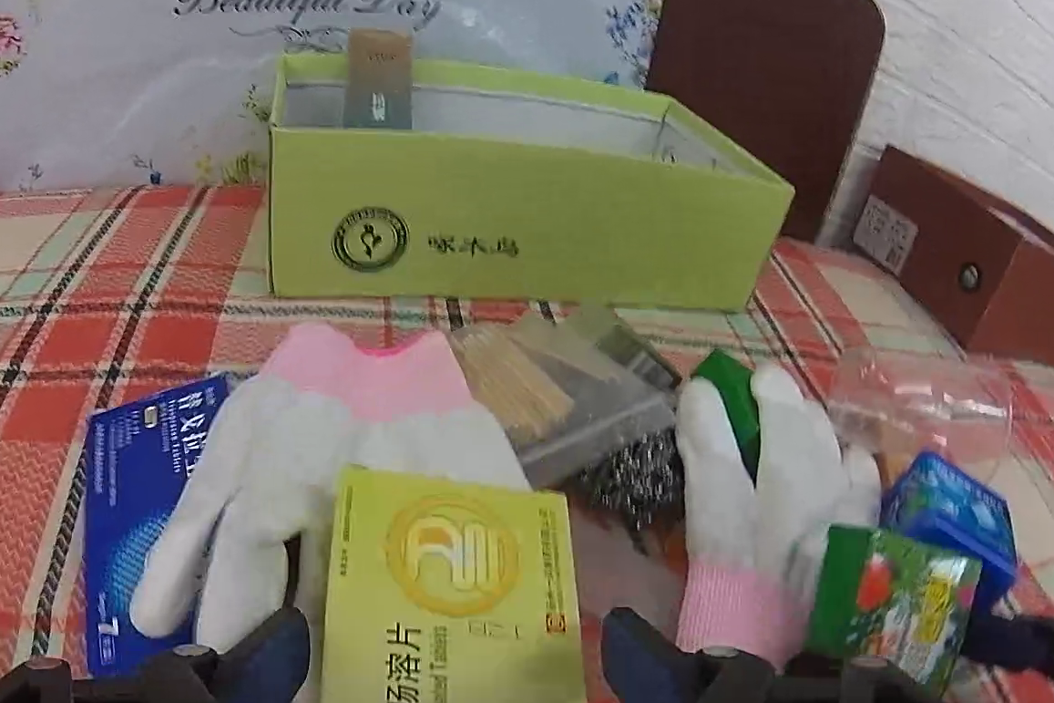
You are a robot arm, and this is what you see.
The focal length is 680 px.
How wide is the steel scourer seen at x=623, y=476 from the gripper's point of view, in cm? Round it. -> 3 cm
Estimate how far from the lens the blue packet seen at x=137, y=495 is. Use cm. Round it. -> 20 cm
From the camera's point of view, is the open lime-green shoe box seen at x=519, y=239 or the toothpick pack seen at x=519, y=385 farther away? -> the open lime-green shoe box
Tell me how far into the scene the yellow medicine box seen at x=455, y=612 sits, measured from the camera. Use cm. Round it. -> 15 cm
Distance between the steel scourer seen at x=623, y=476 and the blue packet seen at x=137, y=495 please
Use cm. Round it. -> 16 cm
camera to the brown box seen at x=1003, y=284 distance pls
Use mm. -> 380 mm
